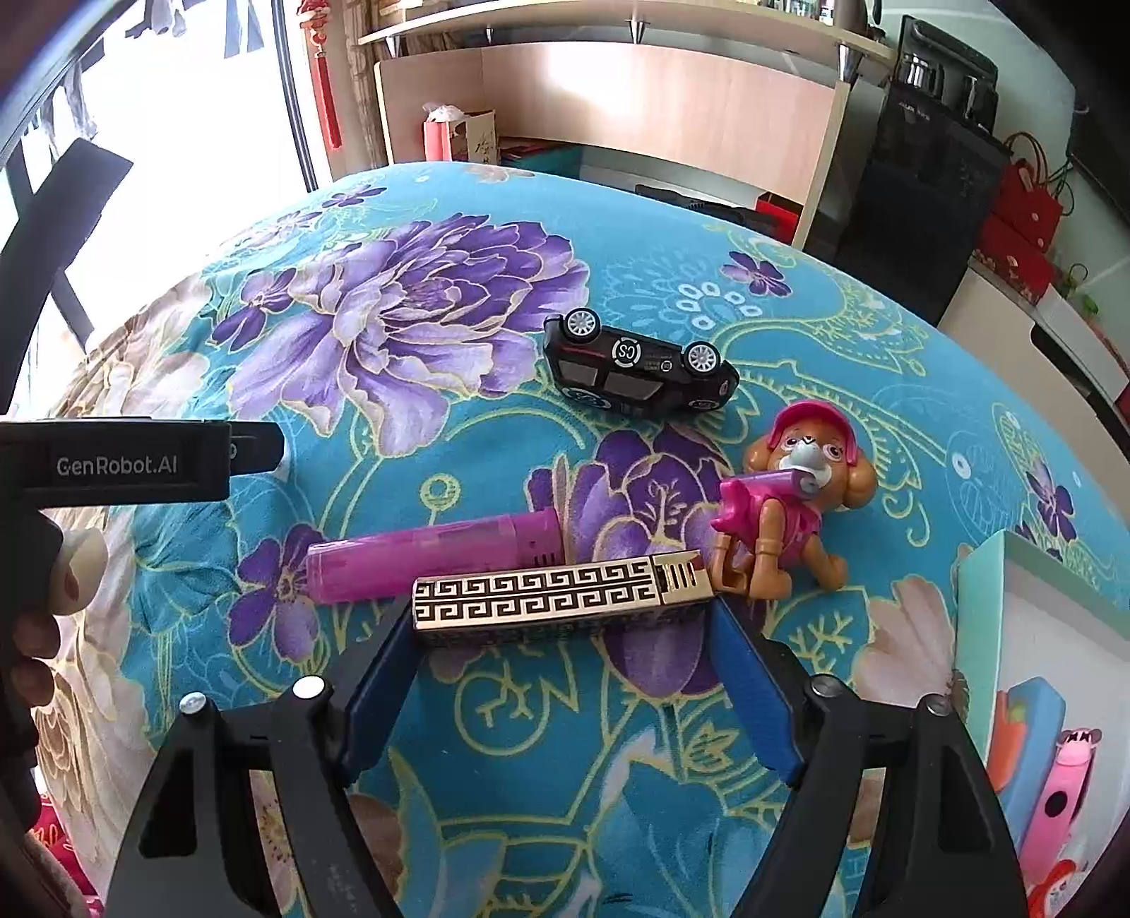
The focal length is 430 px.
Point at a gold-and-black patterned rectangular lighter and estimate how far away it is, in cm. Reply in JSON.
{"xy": [558, 601], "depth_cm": 10.9}
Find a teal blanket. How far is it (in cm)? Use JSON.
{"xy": [495, 742], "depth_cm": 10.1}
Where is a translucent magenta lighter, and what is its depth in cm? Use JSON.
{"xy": [431, 558], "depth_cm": 12.2}
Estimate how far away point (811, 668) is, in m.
0.111
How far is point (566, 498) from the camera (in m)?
0.145
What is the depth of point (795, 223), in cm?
95.7
